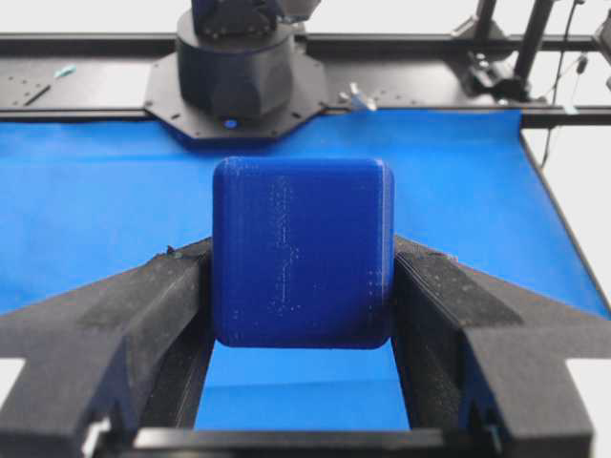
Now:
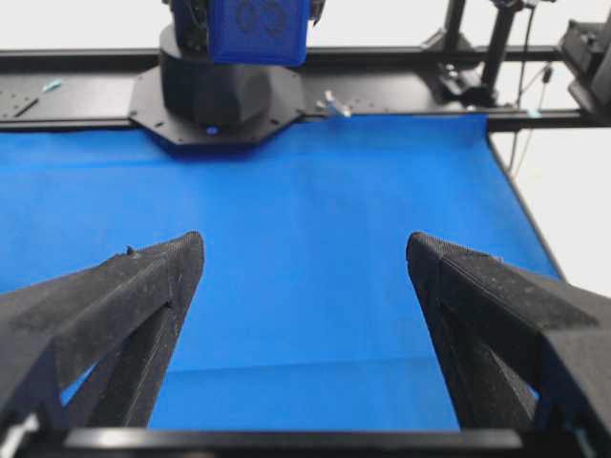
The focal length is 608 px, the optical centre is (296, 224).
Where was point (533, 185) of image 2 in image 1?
[568, 188]
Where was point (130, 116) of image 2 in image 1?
[145, 107]
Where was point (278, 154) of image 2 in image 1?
[299, 149]
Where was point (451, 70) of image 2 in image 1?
[481, 59]
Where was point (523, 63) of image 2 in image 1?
[562, 54]
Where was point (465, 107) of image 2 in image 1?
[496, 100]
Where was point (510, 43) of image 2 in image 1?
[547, 32]
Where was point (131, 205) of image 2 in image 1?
[145, 203]
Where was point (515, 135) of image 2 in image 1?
[548, 131]
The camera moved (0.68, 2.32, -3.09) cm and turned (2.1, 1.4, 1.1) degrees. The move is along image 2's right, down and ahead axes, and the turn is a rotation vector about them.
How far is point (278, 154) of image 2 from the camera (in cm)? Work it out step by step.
Same point in image 1: (299, 149)
Lens distortion: small
With the camera's turn undone = (299, 149) rotated by (-2.1, -1.4, -1.1) degrees = (283, 172)
Disparity in y = 172 - 154 = 18 px
Pixels from centre = 172 - 224 = -52 px
Depth = (focal length * move down - pixels from centre * move ahead) / disparity = (608 * 2.32 - (-52) * (-3.09)) / 18 = (1410.56 - 160.68) / 18 = 1249.88 / 18 = 69.4 cm
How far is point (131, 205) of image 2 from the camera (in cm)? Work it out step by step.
Same point in image 1: (145, 203)
Lens distortion: small
With the camera's turn undone = (145, 203) rotated by (-2.1, -1.4, -1.1) degrees = (129, 228)
Disparity in y = 228 - 205 = 23 px
Pixels from centre = 228 - 224 = 4 px
Depth = (focal length * move down - pixels from centre * move ahead) / disparity = (608 * 2.32 - 4 * (-3.09)) / 23 = (1410.56 - (-12.36)) / 23 = 1422.92 / 23 = 61.9 cm
